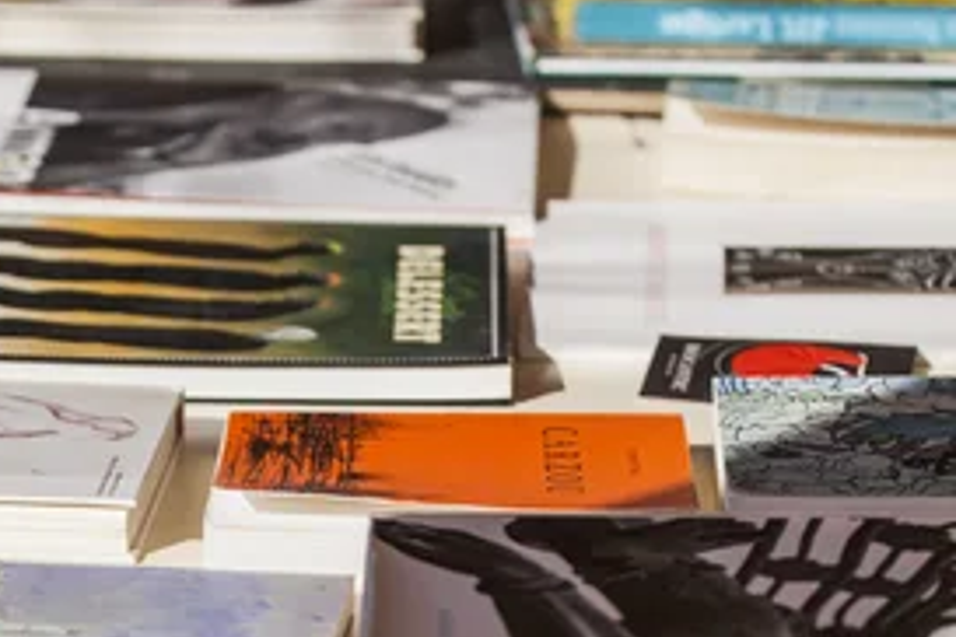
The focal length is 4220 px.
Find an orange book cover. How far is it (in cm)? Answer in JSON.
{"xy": [463, 460], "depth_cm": 163.9}
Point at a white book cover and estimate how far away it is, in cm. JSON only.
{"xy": [250, 145], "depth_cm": 192.8}
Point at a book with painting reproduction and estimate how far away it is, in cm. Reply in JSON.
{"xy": [183, 306], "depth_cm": 176.8}
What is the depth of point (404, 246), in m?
1.815
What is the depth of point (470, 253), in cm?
180.7
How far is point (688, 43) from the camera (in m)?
2.018
